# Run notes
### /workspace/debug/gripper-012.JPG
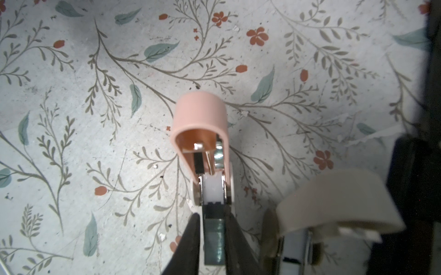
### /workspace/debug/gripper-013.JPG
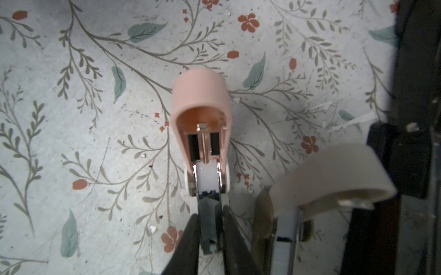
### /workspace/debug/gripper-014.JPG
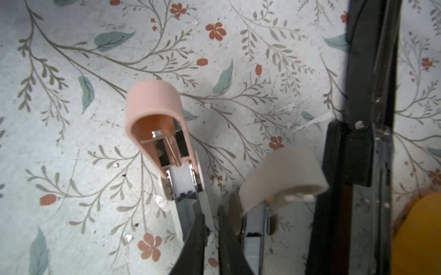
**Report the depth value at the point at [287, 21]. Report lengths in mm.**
About 143 mm.

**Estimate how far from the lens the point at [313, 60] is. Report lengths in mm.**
About 142 mm.

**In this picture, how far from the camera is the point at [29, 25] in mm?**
About 117 mm.

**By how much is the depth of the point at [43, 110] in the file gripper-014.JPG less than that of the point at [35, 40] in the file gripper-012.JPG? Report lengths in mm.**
33 mm.

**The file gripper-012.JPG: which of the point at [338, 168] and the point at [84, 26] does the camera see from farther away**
The point at [84, 26].

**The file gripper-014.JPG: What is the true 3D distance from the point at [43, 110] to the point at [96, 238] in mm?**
About 95 mm.

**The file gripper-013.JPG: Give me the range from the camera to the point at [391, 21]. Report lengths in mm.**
About 132 mm.

